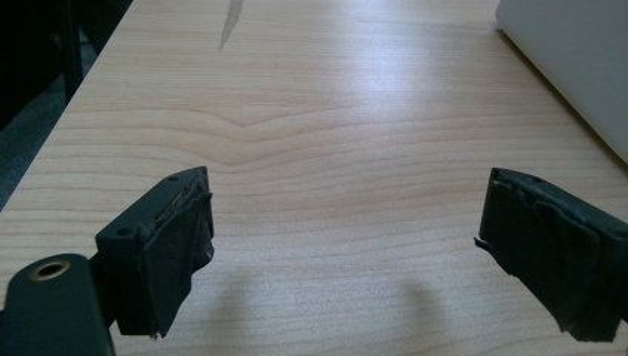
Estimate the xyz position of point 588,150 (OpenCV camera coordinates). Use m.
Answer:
(0.142, -0.014, 0.165)

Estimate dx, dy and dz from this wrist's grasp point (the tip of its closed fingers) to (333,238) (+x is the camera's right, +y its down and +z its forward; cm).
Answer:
(-0.2, 2.2, 1.7)

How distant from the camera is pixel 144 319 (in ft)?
0.215

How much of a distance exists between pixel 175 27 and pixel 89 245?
0.520 feet

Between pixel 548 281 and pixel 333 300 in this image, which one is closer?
pixel 548 281

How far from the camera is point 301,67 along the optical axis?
19.6 cm

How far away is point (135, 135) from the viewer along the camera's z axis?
6.09 inches

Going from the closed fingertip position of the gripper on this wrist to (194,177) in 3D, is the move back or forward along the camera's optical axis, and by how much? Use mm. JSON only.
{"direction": "back", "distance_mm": 27}

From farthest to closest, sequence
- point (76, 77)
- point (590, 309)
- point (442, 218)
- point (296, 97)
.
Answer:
point (76, 77) → point (296, 97) → point (442, 218) → point (590, 309)

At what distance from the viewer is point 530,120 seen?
17.7 centimetres

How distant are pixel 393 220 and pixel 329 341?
0.178 feet

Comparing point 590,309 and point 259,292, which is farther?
point 259,292

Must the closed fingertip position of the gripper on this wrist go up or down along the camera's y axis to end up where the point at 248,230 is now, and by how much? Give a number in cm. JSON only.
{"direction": "down", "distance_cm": 1.9}

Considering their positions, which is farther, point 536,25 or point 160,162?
point 536,25

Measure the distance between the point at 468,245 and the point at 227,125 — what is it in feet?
0.406

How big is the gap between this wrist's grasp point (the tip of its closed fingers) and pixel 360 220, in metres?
0.029

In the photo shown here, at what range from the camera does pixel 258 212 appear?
0.133 m

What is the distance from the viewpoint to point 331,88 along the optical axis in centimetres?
18.5

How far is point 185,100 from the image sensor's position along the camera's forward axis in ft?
0.565

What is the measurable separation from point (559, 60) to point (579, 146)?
0.056m

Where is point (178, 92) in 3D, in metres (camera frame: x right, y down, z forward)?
(-0.074, -0.047, 0.176)

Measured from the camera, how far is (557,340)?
0.109 m

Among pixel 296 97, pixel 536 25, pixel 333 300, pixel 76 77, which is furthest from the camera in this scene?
pixel 76 77

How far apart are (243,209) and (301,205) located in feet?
0.079

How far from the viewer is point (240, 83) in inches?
7.20

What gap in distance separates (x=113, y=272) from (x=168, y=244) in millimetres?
11

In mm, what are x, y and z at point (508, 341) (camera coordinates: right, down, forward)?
(66, 55, 108)
